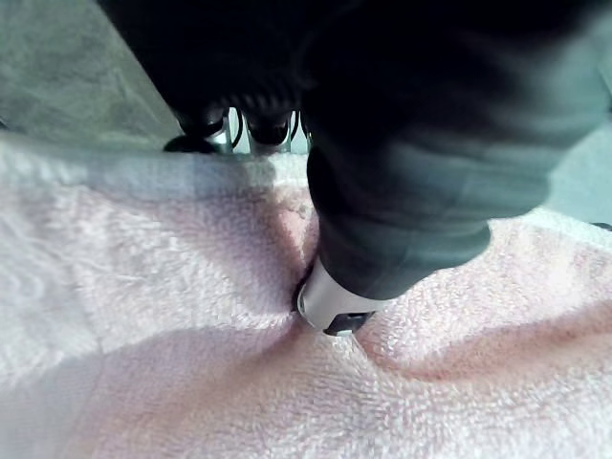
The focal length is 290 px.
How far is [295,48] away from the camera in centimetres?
6.6

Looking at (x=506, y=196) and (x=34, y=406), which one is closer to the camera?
(x=506, y=196)

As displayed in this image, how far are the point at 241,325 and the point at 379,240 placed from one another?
5.0 centimetres

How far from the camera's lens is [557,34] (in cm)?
4.1

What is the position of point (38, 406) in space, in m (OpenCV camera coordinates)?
(-0.101, 0.062, 0.109)

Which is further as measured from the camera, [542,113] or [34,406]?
[34,406]

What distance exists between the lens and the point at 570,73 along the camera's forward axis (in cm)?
4.6

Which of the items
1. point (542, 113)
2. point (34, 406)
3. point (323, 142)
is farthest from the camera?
point (34, 406)

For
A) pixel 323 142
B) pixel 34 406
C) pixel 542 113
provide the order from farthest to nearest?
pixel 34 406
pixel 323 142
pixel 542 113

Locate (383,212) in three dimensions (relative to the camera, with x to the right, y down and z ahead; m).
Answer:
(0.018, -0.007, 0.071)

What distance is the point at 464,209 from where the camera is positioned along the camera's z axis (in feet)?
0.213

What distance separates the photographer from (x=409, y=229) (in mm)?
73

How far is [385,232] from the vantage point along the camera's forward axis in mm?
75

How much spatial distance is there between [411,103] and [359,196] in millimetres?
23

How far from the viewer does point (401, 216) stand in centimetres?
7.0

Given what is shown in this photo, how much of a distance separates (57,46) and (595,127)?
0.819 feet

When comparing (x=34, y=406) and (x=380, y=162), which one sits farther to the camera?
(x=34, y=406)

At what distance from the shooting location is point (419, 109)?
5.5cm

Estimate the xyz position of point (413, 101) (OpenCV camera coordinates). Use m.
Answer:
(0.019, -0.026, 0.055)

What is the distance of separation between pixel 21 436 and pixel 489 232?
6.72 inches

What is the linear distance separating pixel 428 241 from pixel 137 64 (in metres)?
0.190

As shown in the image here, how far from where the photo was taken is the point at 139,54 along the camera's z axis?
84 millimetres

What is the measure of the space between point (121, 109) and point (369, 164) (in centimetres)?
16.9
